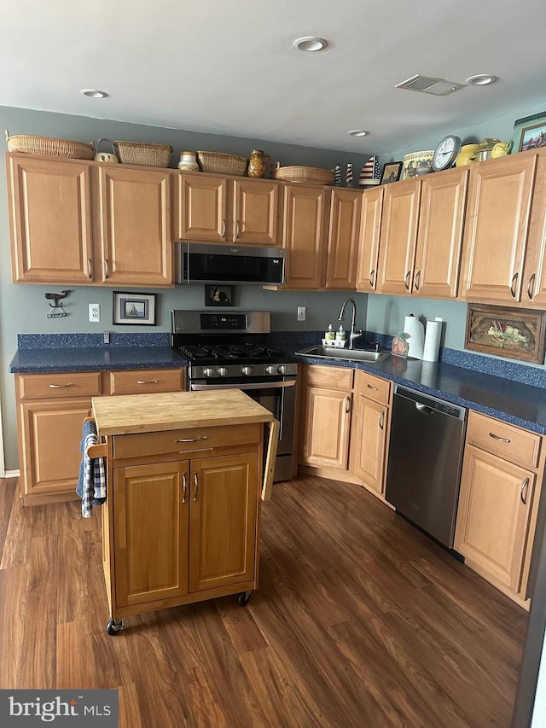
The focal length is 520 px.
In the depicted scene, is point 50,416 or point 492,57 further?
point 50,416

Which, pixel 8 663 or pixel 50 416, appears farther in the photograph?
pixel 50 416

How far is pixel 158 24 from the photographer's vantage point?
215 cm

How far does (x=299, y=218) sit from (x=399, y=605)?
8.94ft

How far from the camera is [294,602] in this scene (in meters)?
2.44

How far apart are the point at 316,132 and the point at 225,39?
1.61m

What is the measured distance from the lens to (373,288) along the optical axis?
4016 mm

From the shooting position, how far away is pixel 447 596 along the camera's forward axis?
2547mm

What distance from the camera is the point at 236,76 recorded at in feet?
8.80

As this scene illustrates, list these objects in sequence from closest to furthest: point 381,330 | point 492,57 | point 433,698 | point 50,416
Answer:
point 433,698
point 492,57
point 50,416
point 381,330

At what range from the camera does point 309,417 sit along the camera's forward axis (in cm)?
385

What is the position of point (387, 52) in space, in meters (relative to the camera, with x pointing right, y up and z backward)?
(0.52, 1.40, -2.32)

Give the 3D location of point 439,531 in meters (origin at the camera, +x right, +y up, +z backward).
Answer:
(0.93, -0.93, -2.88)

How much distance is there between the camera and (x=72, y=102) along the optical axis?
10.6 feet

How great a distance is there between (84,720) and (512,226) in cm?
291

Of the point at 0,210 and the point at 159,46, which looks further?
the point at 0,210

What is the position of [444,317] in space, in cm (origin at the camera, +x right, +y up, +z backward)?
(124, 34, -373)

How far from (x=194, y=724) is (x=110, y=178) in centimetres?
304

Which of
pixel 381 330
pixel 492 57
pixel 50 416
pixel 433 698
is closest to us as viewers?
pixel 433 698

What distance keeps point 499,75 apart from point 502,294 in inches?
42.8

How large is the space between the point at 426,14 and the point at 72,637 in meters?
2.86

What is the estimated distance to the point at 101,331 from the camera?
381cm

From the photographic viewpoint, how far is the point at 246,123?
3.56 metres
